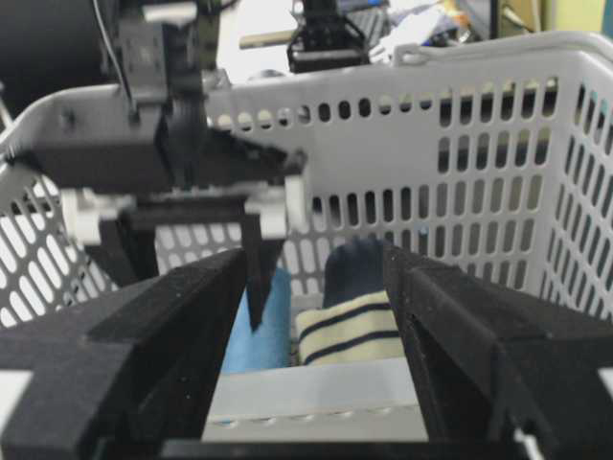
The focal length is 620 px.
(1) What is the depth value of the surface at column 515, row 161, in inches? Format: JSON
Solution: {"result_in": 17.4}
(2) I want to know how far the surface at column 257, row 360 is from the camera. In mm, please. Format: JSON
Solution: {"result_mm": 365}
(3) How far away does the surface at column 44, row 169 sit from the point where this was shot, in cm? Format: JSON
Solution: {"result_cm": 29.3}
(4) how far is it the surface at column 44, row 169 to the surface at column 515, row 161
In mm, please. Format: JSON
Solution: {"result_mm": 311}
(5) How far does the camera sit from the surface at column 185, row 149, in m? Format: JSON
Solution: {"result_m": 0.289}
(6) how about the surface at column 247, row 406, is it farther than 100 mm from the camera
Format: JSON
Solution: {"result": true}
